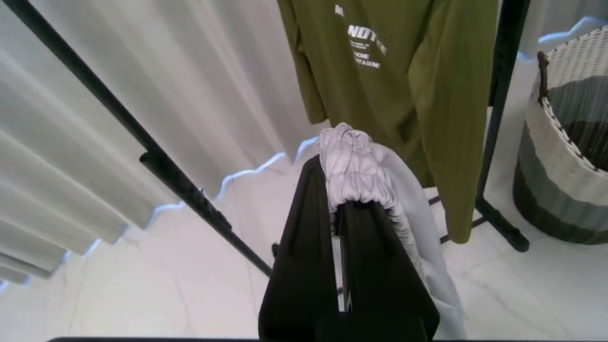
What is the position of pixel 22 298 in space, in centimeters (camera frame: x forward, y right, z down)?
(144.4, -131.2, 59.5)

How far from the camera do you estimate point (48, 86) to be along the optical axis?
38.69 inches

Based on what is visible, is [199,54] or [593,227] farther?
[199,54]

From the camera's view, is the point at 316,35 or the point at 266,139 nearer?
the point at 316,35

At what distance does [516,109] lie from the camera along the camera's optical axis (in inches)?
49.90

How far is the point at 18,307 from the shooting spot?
1416mm

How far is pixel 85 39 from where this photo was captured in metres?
0.934

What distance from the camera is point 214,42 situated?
1.060 metres

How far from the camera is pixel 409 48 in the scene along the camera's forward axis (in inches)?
16.29

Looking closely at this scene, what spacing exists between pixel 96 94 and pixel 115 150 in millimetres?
870

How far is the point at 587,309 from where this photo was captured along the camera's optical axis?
2.644 feet

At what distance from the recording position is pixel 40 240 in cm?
138.2

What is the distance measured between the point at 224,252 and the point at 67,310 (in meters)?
0.745

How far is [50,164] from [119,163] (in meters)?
0.223

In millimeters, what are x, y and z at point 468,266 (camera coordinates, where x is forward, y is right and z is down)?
(957, 518, 294)

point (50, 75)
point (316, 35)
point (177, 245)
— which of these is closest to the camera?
point (316, 35)

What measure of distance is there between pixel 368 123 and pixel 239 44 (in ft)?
2.141

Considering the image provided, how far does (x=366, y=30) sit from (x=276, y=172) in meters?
1.009

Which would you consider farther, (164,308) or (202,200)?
(164,308)

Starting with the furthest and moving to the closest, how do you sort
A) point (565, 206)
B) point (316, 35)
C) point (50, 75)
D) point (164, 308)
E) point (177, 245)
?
1. point (177, 245)
2. point (164, 308)
3. point (50, 75)
4. point (565, 206)
5. point (316, 35)

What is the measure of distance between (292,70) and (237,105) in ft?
0.850

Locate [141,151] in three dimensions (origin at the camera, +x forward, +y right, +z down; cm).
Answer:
(125.8, -65.7, -8.4)

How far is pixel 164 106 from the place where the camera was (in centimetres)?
116.5
